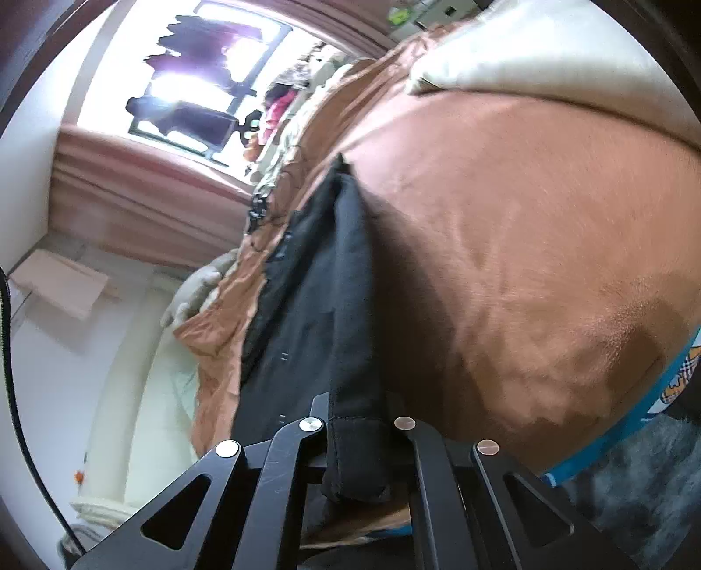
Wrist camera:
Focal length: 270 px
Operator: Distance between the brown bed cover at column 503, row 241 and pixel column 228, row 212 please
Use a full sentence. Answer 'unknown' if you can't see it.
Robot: The distance separating the brown bed cover at column 503, row 241 and pixel column 228, row 212 is roughly 180.7 cm.
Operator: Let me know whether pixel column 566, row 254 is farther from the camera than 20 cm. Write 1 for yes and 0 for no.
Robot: 0
